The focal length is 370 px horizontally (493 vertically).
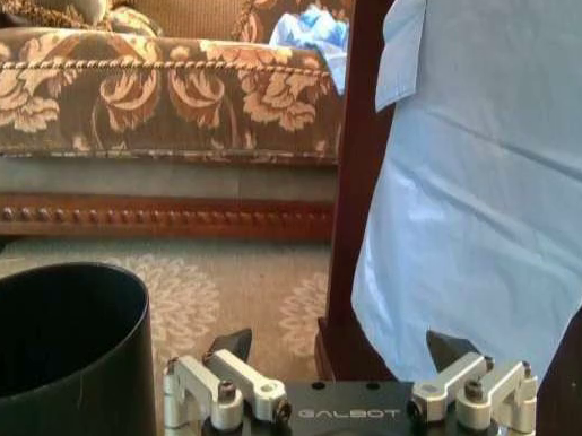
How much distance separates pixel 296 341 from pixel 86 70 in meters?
0.674

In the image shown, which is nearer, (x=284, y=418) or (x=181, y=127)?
(x=284, y=418)

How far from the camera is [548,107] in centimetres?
26.7

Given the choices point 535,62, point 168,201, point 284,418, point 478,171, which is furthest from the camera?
point 168,201

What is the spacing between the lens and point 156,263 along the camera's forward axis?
1092 millimetres

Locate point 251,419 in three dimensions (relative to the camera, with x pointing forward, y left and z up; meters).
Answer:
(0.132, 0.014, -0.054)

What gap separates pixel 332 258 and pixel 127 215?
0.597m

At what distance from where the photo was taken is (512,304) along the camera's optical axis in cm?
29.9

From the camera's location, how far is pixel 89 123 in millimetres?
887

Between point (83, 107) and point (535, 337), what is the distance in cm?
94.1

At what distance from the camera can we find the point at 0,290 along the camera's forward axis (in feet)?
1.595

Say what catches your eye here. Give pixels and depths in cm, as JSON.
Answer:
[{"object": "bag", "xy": [506, 157], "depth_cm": 29.1}]

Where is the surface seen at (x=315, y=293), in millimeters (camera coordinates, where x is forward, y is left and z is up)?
(1024, -71, -157)

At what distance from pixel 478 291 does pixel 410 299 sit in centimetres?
6.3

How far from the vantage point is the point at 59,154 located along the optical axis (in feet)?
2.969

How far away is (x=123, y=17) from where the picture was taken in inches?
54.96

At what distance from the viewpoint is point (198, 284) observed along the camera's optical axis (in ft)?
3.361

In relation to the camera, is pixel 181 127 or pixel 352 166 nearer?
pixel 352 166
